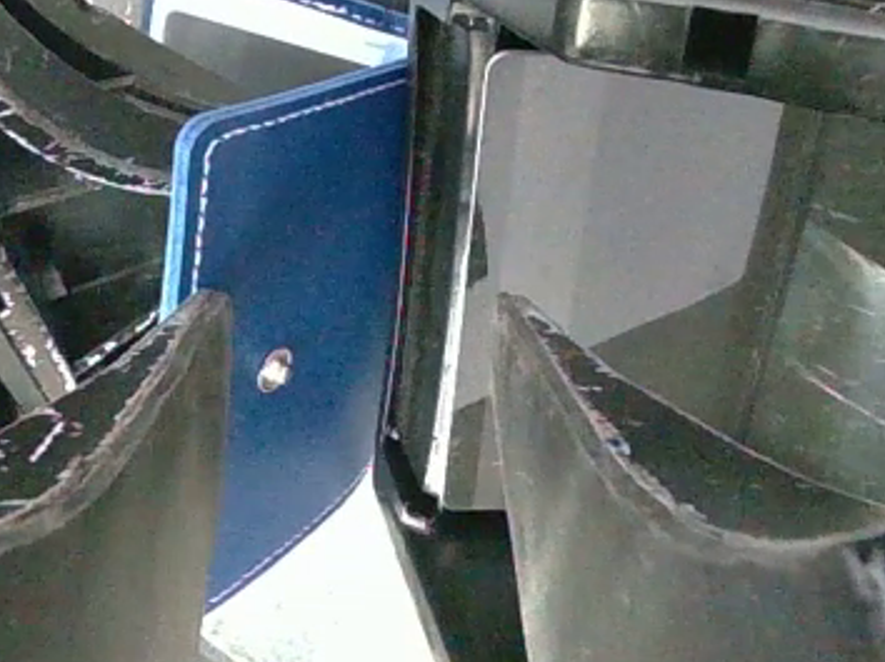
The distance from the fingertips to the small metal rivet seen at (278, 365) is 2.7 cm.
